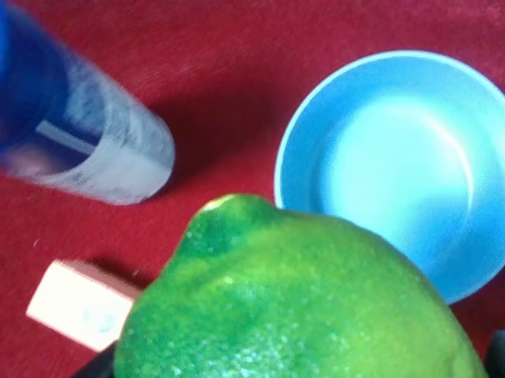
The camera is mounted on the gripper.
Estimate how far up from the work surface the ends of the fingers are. 18.2 cm.
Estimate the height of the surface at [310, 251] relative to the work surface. 21.9 cm.
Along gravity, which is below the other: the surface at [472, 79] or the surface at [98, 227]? The surface at [98, 227].
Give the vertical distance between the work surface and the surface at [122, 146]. 7.8 cm.
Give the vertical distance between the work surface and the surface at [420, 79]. 3.3 cm.
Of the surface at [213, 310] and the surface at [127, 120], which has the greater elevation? The surface at [213, 310].
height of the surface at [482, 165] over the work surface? 1.8 cm.
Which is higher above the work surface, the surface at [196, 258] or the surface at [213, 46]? The surface at [196, 258].
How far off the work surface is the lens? 30.6 cm.
